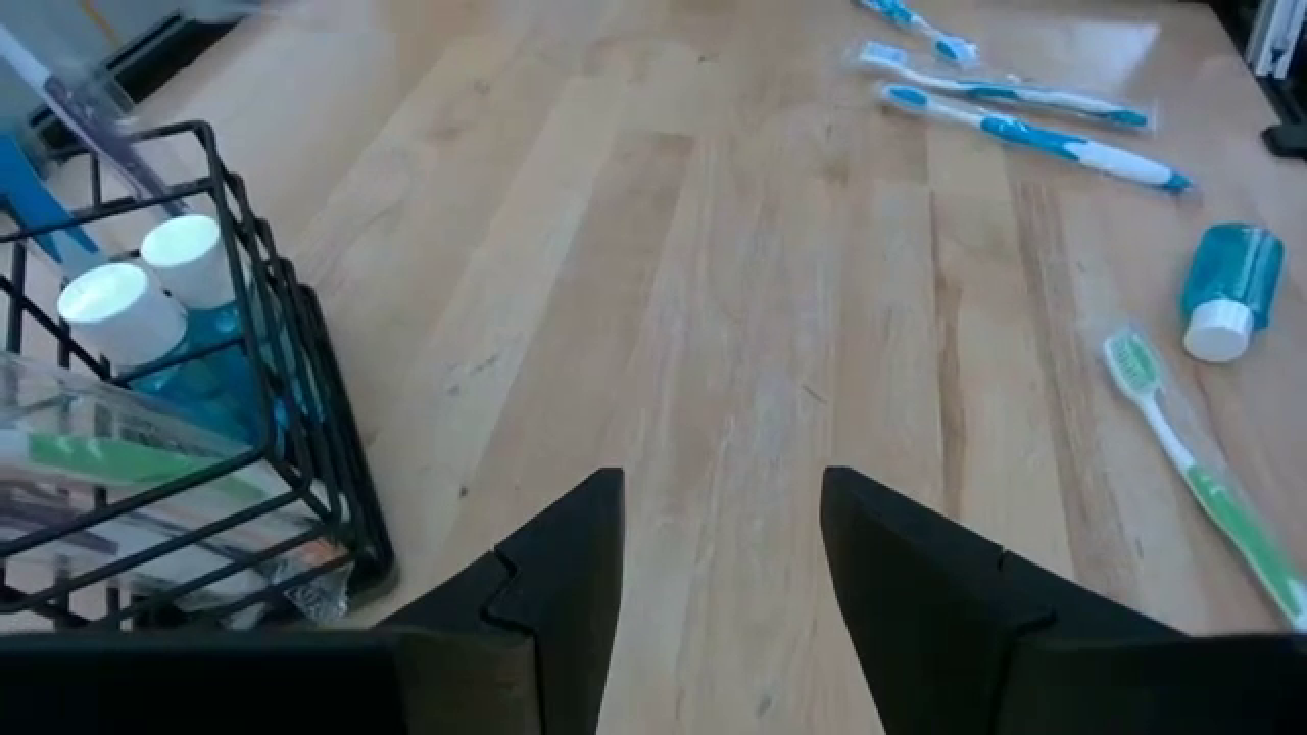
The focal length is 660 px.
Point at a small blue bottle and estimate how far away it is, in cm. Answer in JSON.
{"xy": [1232, 282], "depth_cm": 31.1}
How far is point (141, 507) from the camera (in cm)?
14.9
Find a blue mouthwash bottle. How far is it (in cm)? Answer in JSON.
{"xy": [119, 313], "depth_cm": 17.7}
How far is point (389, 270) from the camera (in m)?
0.330
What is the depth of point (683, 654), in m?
0.226
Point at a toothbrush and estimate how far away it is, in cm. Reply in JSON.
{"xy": [1009, 129], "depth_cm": 40.7}
